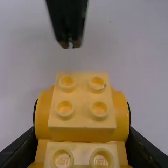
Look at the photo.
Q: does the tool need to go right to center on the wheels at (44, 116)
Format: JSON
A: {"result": false}
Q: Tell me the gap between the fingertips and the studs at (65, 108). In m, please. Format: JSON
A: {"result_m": 0.034}
